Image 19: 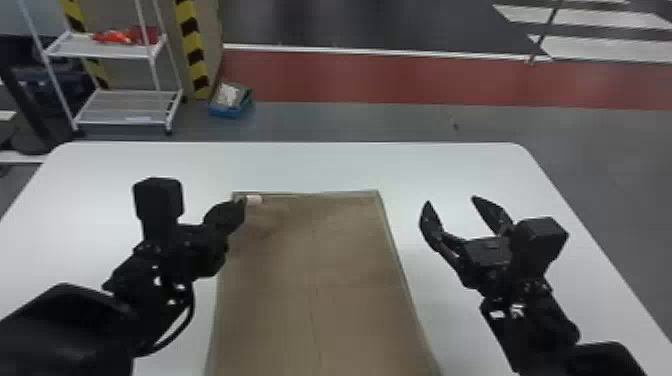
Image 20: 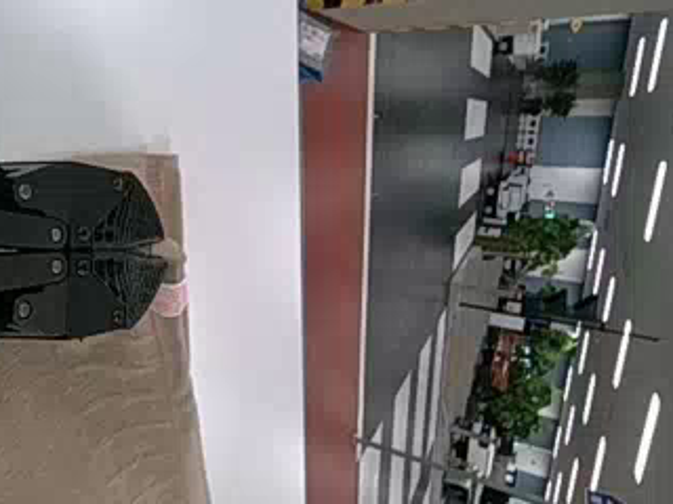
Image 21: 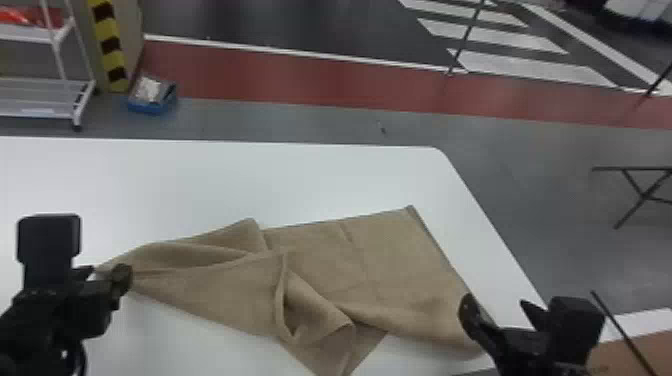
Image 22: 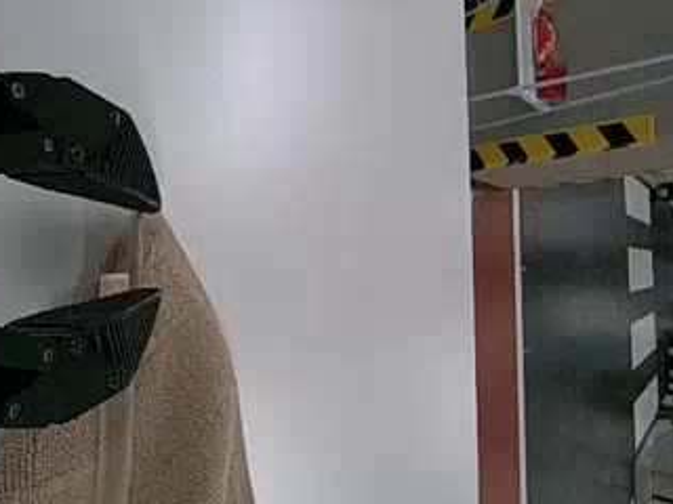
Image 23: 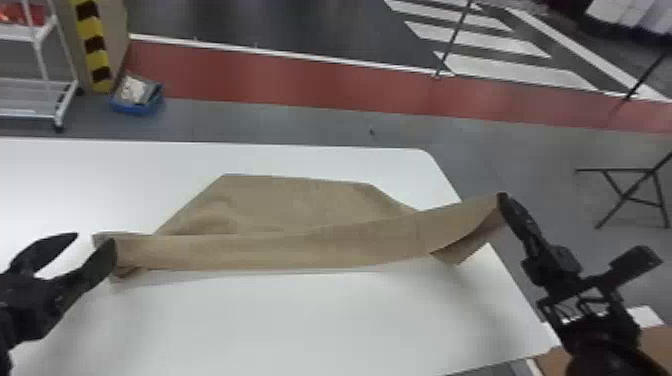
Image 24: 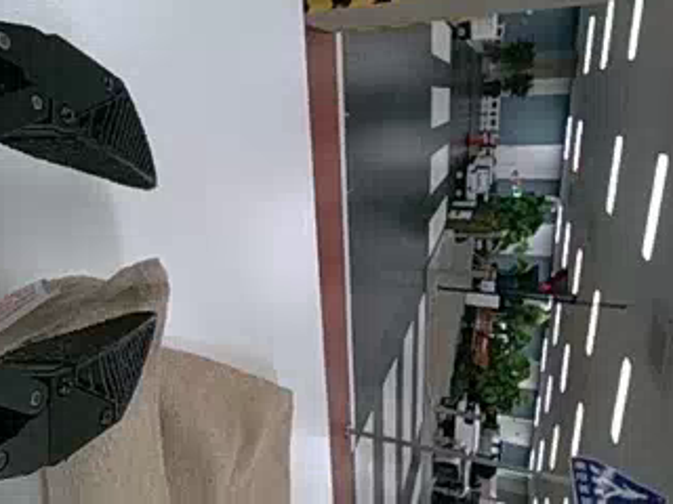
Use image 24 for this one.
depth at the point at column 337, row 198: 3.06 m
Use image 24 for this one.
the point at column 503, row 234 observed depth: 8.71 m
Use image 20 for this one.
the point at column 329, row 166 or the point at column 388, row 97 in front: the point at column 329, row 166
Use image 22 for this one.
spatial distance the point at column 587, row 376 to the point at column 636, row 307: 2.45 m
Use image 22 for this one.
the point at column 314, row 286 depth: 0.33 m
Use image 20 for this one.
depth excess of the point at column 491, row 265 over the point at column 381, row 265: 5.50 m
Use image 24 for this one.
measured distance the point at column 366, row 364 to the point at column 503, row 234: 5.67 m
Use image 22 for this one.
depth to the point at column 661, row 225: 7.90 m
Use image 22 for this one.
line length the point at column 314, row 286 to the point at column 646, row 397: 7.48 m
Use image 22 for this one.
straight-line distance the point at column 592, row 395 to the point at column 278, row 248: 4.66 m
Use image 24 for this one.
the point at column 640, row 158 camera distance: 6.32 m
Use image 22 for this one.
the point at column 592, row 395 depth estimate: 4.14 m
